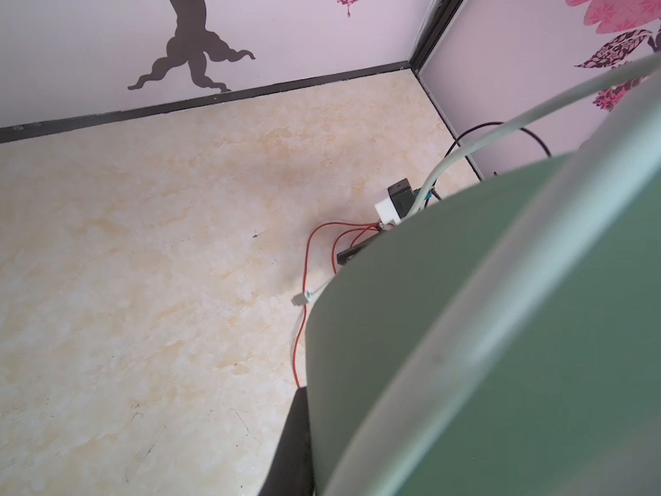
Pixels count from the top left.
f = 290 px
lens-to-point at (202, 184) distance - 53 centimetres
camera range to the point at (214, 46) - 54 centimetres
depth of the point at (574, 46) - 56 centimetres
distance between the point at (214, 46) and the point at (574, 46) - 68 centimetres
